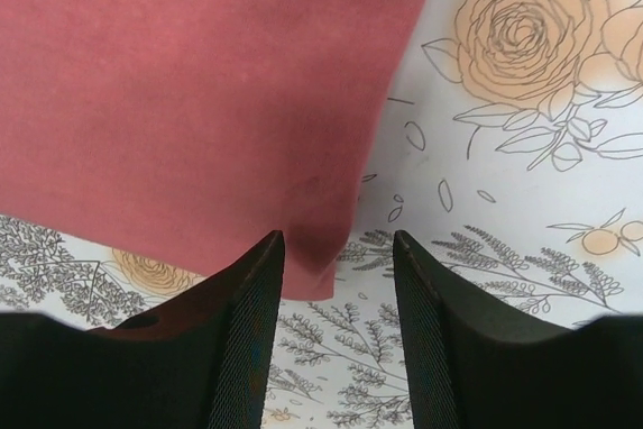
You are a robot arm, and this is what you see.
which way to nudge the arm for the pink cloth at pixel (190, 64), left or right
left
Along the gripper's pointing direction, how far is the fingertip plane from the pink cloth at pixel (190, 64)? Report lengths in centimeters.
3.8
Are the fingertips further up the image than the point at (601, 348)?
yes
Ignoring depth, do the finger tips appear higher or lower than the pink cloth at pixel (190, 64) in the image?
lower
